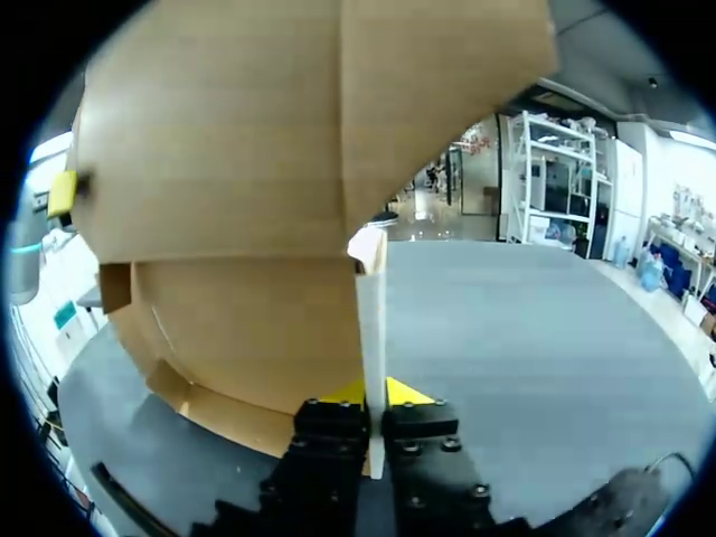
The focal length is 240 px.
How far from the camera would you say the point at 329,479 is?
46mm

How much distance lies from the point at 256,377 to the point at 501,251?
528 millimetres

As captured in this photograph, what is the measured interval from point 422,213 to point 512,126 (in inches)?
94.31

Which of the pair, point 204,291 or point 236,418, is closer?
point 204,291

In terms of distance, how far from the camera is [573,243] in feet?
7.309

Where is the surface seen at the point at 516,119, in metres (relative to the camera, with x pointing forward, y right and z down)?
(1.957, 1.772, -2.099)

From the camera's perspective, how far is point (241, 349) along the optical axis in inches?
4.78

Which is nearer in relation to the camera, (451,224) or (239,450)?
(239,450)

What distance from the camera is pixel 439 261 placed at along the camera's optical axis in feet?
1.447

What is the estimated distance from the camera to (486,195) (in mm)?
3201

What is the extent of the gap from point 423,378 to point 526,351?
11.8cm

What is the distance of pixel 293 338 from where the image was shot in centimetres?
10.9

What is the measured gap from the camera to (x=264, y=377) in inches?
5.21

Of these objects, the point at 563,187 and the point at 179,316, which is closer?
the point at 179,316

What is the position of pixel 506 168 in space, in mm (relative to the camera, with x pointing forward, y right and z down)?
(2506, 1778, -1604)

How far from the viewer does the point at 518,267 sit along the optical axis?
15.49 inches

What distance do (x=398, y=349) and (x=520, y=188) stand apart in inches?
124.03
